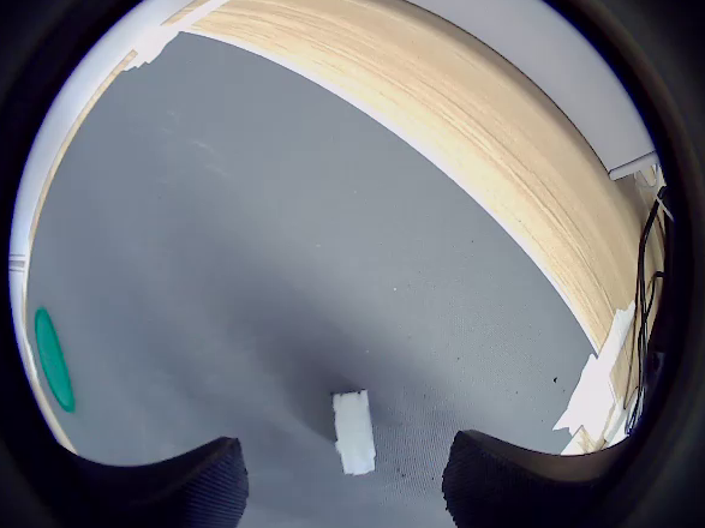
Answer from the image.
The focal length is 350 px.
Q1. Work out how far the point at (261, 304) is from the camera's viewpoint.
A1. 11.6 cm

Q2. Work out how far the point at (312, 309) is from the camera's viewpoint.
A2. 11.6 cm

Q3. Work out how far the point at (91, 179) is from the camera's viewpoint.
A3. 12.1 cm

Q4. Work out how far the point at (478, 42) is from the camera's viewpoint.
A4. 12.9 cm

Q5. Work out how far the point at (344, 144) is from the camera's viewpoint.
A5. 12.2 cm

